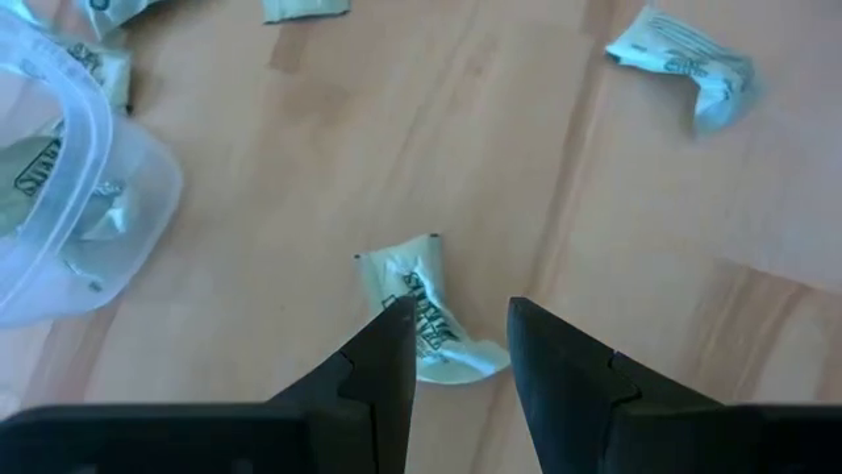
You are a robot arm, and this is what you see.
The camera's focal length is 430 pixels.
Operator: Check the distance from my fingertips to the green packet at (457, 360). Give it in centimetres.
Robot: 4.0
Operator: How far would my fingertips travel in a straight line to get to the squarish container at (98, 127), in centimetres?
Robot: 10.7
